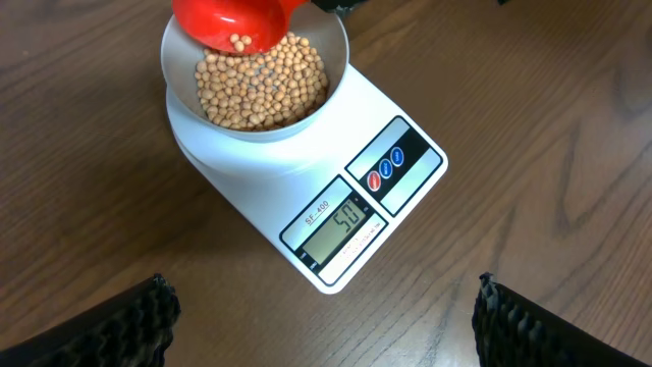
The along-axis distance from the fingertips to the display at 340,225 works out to 143 mm.
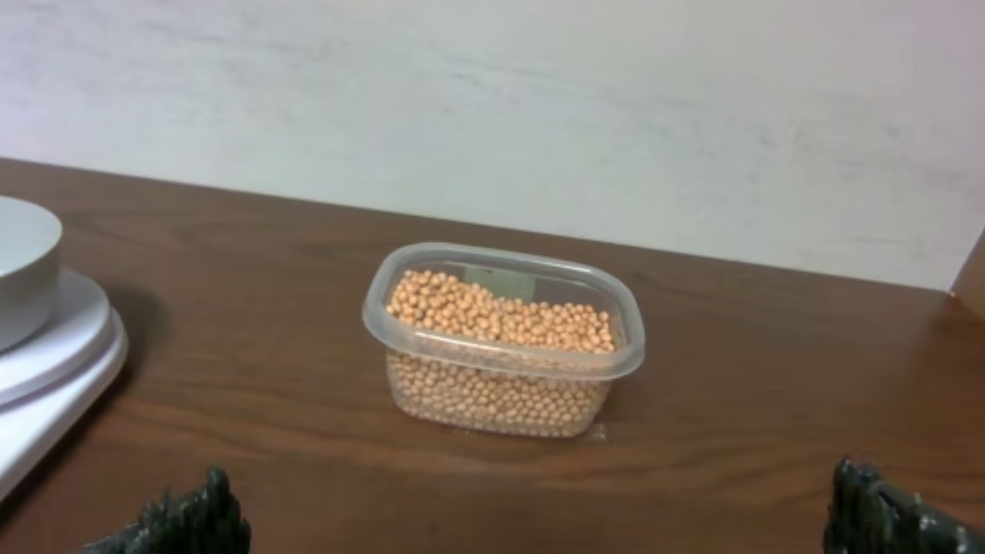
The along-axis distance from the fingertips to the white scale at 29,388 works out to 165 mm.
